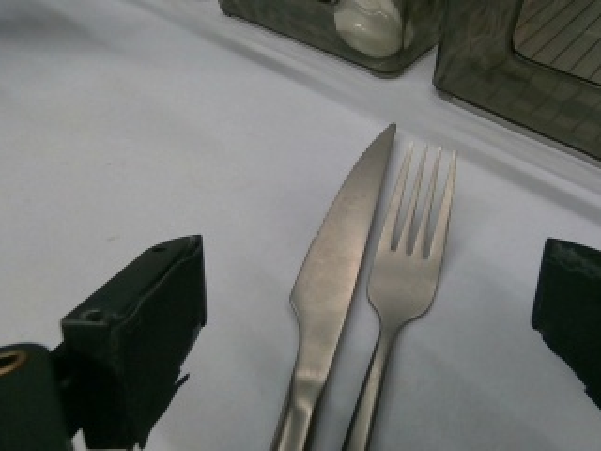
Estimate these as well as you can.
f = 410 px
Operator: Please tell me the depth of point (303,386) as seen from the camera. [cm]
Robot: 12.3 cm
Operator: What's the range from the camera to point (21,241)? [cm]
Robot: 17.7 cm
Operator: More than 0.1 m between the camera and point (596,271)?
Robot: no
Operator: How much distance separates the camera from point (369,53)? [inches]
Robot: 8.4 in
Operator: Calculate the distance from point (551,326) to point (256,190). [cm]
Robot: 12.3 cm
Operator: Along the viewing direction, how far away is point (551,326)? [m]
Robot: 0.086 m
